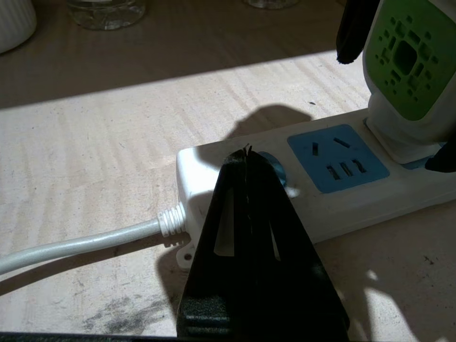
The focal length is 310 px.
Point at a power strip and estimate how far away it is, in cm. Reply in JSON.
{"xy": [352, 189], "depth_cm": 12.2}
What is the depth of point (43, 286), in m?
0.122
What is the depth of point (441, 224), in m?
0.143
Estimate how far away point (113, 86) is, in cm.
19.6
